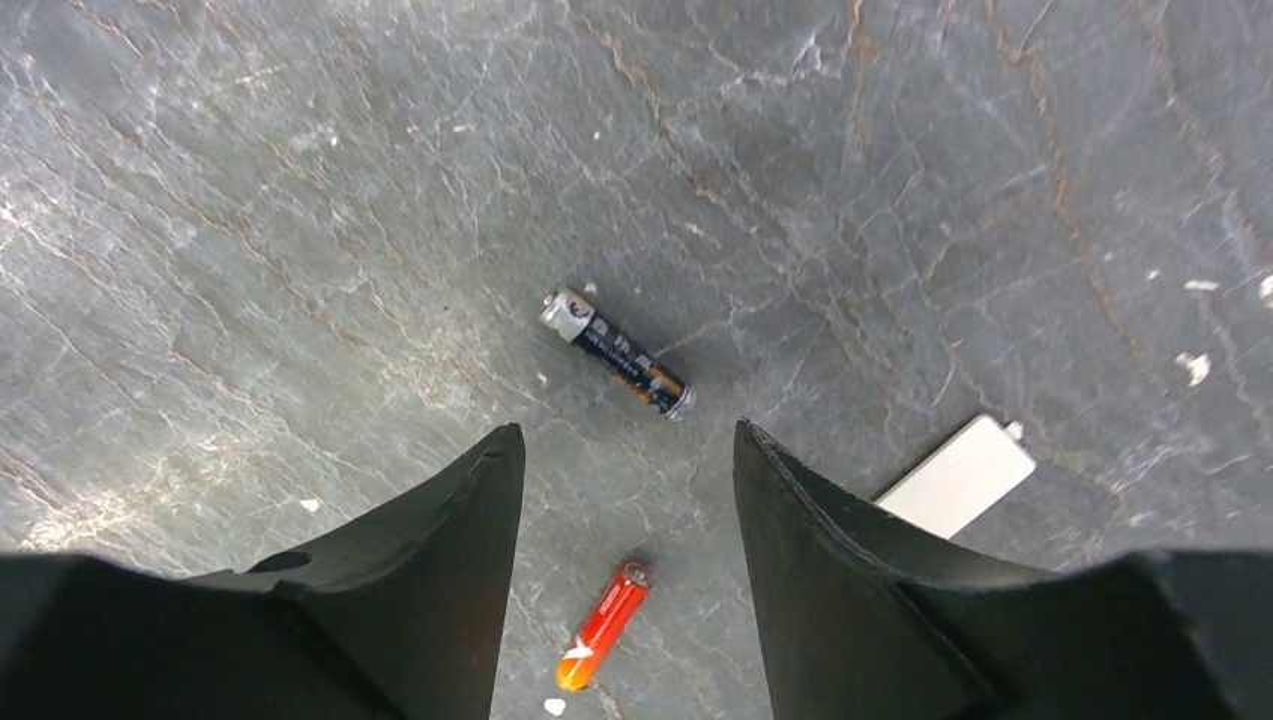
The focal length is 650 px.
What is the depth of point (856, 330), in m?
0.158
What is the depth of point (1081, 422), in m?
0.169
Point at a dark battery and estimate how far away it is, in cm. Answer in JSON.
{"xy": [568, 315], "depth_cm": 14.5}
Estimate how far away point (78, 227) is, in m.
0.144
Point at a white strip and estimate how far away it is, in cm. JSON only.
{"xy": [979, 465], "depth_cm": 16.9}
